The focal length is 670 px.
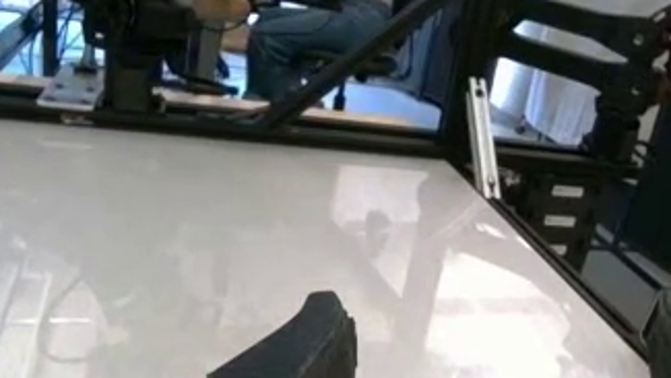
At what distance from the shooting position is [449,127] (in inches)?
29.99

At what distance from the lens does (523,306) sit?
0.426m

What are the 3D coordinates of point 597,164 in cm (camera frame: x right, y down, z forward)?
(33.9, -3.3, 82.6)

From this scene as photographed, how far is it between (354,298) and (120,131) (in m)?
0.310

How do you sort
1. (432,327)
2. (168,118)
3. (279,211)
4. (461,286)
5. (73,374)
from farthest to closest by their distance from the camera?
1. (168,118)
2. (279,211)
3. (461,286)
4. (432,327)
5. (73,374)

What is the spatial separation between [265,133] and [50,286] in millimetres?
325

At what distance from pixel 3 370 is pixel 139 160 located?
26.4 centimetres

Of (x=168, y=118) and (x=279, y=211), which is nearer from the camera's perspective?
(x=279, y=211)

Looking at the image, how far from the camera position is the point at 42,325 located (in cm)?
34.3

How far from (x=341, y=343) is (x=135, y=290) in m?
0.310

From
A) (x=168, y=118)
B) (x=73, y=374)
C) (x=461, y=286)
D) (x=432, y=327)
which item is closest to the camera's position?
(x=73, y=374)

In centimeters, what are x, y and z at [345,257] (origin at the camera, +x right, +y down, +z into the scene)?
(0.8, 4.6, 45.4)

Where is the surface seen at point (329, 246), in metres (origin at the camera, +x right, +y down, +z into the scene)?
(-0.003, 0.040, 0.466)

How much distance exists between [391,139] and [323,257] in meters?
0.292

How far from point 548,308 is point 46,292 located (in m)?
0.295

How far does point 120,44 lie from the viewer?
2.296ft

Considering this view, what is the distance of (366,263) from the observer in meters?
0.452

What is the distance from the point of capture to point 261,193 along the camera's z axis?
0.530 meters

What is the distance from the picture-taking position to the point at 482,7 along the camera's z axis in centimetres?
74.0

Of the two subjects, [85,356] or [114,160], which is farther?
[114,160]

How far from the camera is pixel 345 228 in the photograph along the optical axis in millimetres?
495

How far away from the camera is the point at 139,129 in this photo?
24.83 inches
